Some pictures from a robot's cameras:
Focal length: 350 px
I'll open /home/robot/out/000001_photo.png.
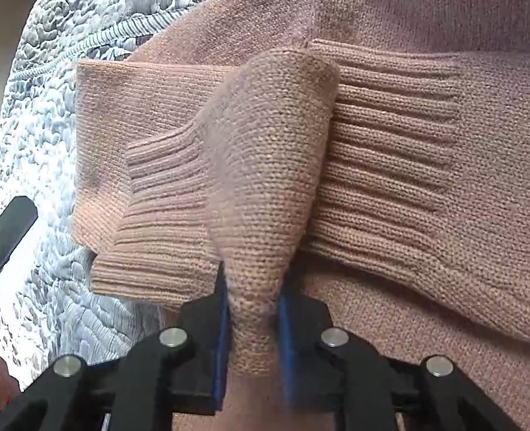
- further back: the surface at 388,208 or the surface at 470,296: surface at 388,208
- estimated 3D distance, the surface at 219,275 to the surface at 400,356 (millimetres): 78
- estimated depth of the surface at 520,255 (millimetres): 98
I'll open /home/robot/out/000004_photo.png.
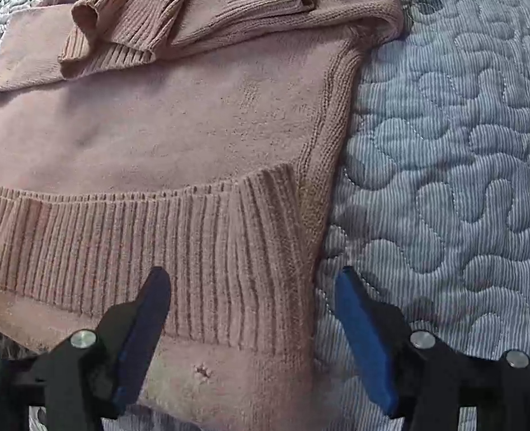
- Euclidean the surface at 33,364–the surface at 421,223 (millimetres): 162
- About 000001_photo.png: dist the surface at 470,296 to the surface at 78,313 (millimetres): 286
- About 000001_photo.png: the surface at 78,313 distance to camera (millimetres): 259
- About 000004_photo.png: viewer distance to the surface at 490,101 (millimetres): 149
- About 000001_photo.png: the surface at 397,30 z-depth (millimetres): 128
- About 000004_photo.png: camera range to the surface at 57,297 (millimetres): 200
